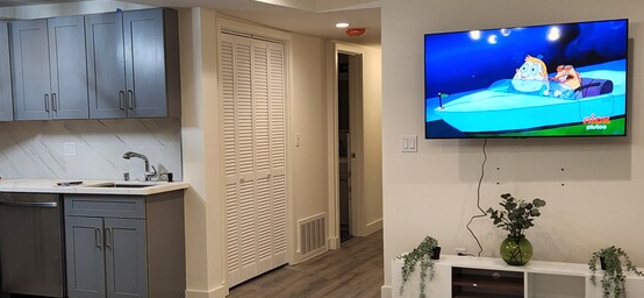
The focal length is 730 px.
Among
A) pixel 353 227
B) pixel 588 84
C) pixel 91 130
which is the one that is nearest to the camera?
pixel 588 84

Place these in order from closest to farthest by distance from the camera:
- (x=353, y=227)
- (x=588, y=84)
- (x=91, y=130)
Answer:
(x=588, y=84)
(x=91, y=130)
(x=353, y=227)

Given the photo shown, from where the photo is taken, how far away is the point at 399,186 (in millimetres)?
5295

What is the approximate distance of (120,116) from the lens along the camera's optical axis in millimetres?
5334

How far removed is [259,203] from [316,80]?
1.64 m

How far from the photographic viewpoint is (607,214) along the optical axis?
4726mm

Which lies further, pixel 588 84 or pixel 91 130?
pixel 91 130

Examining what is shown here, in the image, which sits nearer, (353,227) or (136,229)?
(136,229)

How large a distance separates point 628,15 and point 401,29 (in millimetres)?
1459

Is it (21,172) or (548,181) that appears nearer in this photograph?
(548,181)

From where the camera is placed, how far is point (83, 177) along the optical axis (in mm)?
5854

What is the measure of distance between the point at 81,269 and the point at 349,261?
2.67 meters

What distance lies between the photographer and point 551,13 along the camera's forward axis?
4850 millimetres

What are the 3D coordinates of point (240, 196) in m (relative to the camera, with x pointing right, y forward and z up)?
(-0.67, 5.88, -0.38)

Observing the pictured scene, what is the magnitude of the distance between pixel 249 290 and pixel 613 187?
2798 mm

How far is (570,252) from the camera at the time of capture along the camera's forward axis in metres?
4.82

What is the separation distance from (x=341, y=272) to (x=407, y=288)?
1.64 meters

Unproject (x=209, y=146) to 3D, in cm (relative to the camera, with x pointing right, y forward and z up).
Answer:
(-84, 539, 2)

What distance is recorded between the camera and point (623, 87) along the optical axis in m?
4.46

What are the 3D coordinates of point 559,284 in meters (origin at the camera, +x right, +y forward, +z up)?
(1.52, 4.72, -0.87)

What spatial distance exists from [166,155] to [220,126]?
475 mm

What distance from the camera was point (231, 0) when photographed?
501cm

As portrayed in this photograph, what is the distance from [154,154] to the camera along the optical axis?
5613mm
